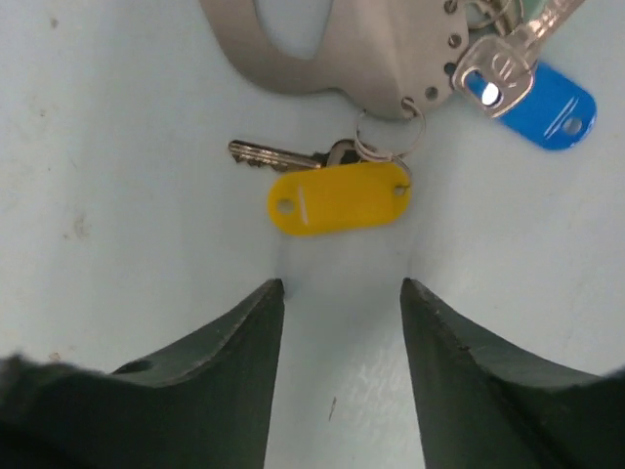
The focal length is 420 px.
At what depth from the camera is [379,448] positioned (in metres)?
0.171

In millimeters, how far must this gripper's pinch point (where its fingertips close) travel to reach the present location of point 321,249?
15

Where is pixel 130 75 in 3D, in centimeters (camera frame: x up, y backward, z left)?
(5.2, -14.0, 5.9)

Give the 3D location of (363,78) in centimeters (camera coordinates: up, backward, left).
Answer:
(5.2, -13.8, -1.7)

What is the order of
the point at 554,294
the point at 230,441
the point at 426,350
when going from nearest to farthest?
the point at 230,441
the point at 426,350
the point at 554,294

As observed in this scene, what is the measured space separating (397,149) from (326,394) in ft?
0.321

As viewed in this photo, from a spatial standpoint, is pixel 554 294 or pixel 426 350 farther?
pixel 554 294

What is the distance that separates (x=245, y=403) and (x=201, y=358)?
0.019m

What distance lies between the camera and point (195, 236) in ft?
0.498

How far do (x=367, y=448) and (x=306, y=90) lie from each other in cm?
14.2

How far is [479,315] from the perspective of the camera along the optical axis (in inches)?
6.25

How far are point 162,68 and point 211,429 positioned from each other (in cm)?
11.6

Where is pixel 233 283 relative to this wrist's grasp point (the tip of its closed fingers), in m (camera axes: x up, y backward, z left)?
(0.000, -0.007, 0.039)

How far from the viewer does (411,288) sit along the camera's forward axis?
4.98 inches

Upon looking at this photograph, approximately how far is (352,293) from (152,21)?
11.3 cm

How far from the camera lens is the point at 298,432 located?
0.555ft

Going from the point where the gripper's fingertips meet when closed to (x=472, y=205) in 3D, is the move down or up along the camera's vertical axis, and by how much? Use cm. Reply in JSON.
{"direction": "up", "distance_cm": 2.8}

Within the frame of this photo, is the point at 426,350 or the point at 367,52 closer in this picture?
the point at 426,350

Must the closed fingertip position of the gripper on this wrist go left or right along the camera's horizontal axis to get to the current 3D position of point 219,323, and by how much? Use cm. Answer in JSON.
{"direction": "left", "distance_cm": 3.2}

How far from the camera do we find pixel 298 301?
15.7cm

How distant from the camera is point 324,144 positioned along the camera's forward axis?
145 millimetres

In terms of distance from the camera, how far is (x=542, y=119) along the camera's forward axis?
5.39 inches

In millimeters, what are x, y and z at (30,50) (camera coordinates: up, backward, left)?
(58, -139, 89)

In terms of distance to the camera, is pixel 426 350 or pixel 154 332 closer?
pixel 426 350

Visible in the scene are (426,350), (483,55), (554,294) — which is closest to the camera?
(426,350)

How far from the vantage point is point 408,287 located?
5.13 inches

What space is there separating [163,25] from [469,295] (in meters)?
0.142
